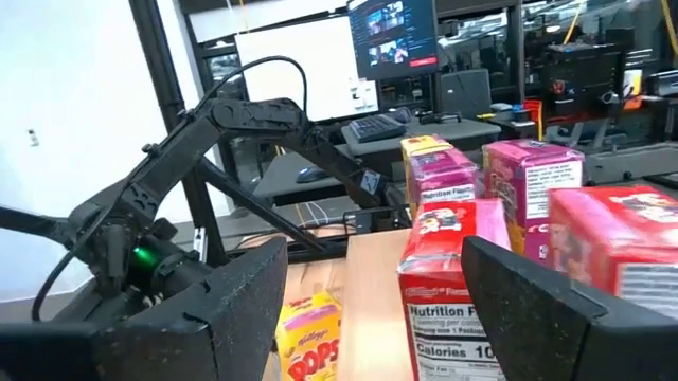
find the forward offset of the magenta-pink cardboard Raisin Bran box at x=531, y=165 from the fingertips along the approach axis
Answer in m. About 0.132 m, forward only.
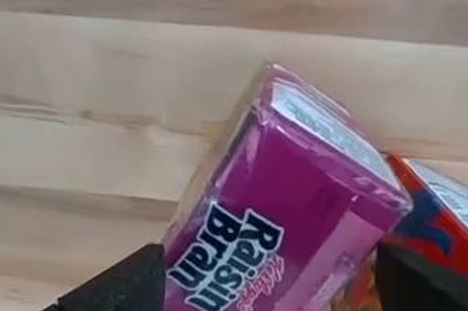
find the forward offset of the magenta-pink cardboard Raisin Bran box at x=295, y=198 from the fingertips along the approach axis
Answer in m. About 0.005 m, forward only.
